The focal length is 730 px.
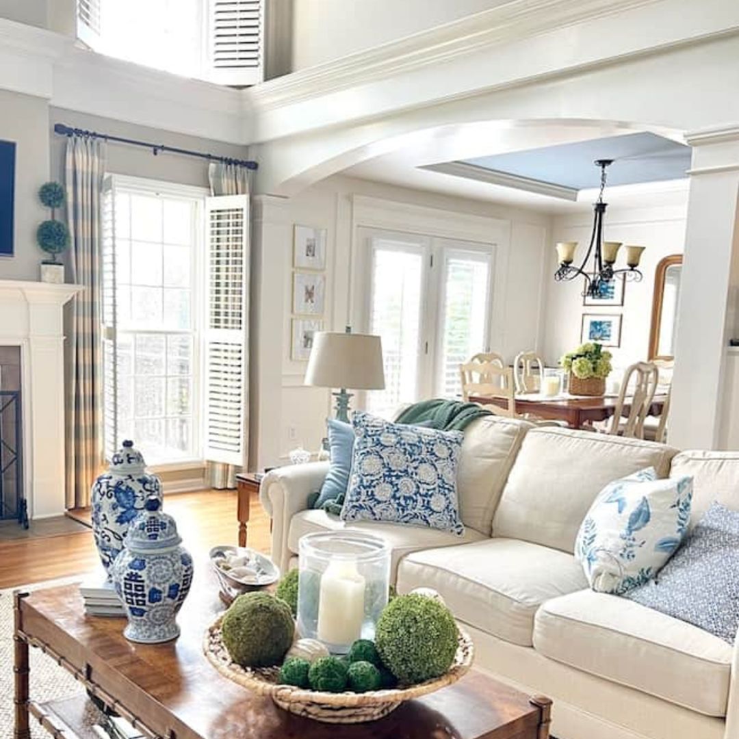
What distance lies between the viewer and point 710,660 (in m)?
1.83

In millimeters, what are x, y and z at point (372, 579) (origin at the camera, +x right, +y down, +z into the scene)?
(7, 456, 1579)

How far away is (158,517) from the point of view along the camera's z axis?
1.71m

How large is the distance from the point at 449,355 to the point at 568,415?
7.82 ft

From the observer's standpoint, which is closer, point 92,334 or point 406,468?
point 406,468

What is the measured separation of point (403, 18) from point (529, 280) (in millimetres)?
3977

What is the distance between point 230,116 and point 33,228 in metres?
1.63

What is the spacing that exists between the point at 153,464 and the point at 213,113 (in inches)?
97.4

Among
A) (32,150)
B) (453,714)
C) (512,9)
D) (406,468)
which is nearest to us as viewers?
(453,714)

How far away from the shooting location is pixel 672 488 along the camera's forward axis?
2256 millimetres

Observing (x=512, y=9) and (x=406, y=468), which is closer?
(x=406, y=468)

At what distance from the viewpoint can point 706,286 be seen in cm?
315

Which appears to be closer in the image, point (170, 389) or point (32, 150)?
point (32, 150)

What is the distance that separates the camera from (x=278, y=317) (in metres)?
5.38

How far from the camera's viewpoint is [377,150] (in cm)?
454

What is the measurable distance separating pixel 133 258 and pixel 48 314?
833 mm

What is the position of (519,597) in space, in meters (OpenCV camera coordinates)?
(0.47, 0.71, 2.25)

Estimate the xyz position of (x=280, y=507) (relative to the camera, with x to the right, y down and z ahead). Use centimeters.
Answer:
(-38, 59, 309)

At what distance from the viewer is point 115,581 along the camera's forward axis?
1.72 metres

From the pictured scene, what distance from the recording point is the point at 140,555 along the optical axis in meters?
1.68

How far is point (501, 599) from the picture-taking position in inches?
89.6

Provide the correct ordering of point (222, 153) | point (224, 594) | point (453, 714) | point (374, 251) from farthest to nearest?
point (374, 251) > point (222, 153) > point (224, 594) > point (453, 714)

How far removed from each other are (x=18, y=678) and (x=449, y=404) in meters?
2.04
